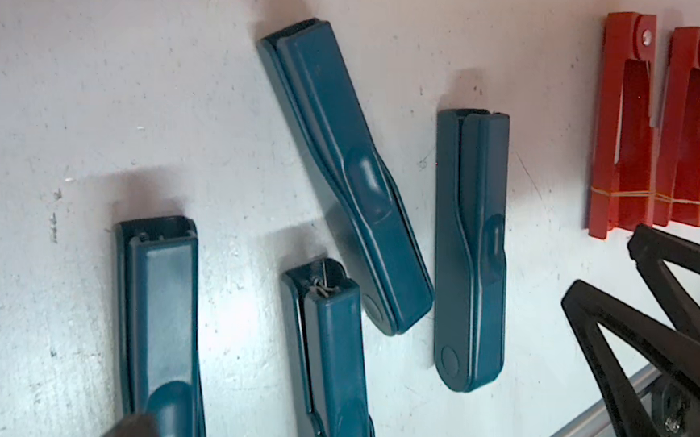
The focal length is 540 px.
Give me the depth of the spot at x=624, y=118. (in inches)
roughly 13.4in
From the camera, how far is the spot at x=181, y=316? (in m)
roughly 0.204m
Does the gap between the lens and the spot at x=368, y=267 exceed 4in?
yes
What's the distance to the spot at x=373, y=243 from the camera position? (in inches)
roughly 9.4in
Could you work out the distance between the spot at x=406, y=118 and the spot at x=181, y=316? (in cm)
roughly 13.5cm
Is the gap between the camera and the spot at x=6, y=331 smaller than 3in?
no
